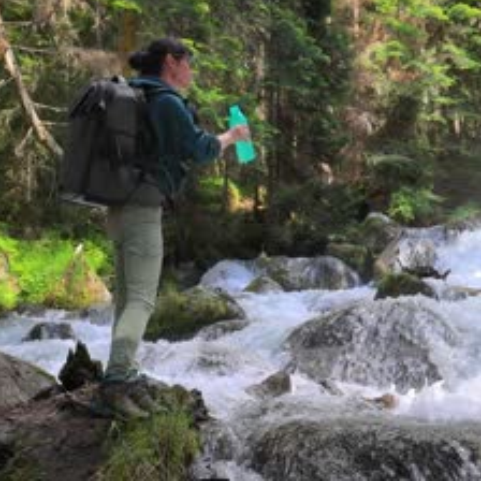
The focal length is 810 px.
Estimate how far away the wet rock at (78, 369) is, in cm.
517.2
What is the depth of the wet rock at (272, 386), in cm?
671.7
